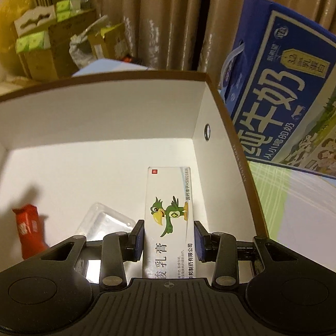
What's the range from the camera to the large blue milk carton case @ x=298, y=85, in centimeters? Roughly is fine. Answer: About 16 cm.
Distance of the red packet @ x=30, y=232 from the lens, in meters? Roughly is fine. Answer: The camera is 0.18 m from the red packet @ x=30, y=232.
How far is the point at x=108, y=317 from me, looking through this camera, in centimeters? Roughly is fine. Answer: It's roughly 4 cm from the lens.
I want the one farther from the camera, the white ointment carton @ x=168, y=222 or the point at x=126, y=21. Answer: The point at x=126, y=21 is further.
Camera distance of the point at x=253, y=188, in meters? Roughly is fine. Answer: 0.13 m.
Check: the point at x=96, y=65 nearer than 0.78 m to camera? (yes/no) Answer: yes
